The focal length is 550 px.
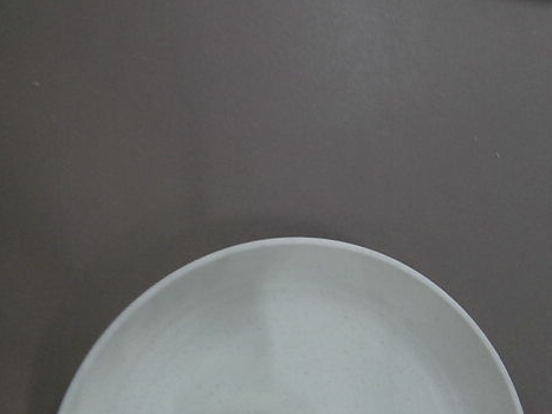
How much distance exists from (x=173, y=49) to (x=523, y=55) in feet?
0.606

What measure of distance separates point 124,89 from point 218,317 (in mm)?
113

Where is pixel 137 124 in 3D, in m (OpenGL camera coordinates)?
(-0.063, 0.037, -0.255)

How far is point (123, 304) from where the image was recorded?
0.238m

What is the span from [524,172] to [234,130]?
0.151 meters

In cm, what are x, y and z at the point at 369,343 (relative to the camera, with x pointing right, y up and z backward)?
(4.3, -6.3, -24.8)

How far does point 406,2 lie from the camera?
29.1 cm

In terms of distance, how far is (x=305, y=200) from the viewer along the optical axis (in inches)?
10.29

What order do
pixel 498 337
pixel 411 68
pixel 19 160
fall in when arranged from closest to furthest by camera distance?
pixel 19 160 → pixel 498 337 → pixel 411 68

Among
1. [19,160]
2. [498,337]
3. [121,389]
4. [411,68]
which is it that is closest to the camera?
[121,389]

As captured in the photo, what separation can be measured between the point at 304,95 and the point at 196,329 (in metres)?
0.123

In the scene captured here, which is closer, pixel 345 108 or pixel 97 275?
pixel 97 275

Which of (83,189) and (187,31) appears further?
(187,31)

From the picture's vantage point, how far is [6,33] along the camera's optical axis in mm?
253

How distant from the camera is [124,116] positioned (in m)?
0.255

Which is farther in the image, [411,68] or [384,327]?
[411,68]

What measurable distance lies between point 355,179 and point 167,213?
91 mm

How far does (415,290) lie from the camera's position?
0.237 m

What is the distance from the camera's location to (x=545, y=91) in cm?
29.6

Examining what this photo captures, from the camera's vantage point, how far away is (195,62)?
265mm

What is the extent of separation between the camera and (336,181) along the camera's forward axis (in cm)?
26.6

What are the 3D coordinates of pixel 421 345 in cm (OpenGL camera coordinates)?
(6.6, -6.3, -24.6)

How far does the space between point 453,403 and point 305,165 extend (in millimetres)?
130
